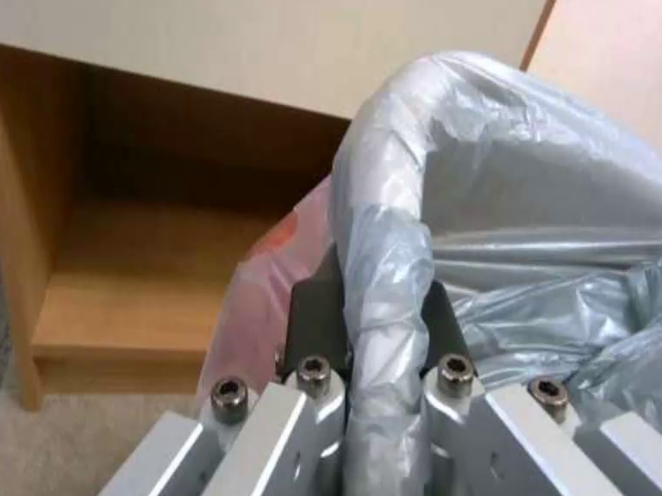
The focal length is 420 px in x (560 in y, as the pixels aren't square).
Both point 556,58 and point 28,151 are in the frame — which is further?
point 556,58

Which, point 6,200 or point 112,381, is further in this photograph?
point 112,381

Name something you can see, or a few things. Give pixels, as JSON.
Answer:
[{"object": "bag", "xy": [390, 238]}]

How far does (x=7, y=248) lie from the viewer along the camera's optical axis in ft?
1.04

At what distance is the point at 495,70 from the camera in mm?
119

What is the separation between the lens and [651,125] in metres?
0.86

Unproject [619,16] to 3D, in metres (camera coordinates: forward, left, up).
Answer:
(0.733, -0.486, 0.292)

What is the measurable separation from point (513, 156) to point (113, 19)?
0.24 m

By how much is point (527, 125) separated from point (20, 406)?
471mm

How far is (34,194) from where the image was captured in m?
0.36

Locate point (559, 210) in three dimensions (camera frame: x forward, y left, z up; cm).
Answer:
(14.4, -7.7, 0.9)

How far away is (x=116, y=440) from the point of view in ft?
1.33

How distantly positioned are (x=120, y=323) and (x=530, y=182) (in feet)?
1.27

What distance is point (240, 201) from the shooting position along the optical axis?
0.60 m

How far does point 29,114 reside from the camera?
0.33m

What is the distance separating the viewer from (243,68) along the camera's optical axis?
287 millimetres

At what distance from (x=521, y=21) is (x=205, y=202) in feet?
1.33
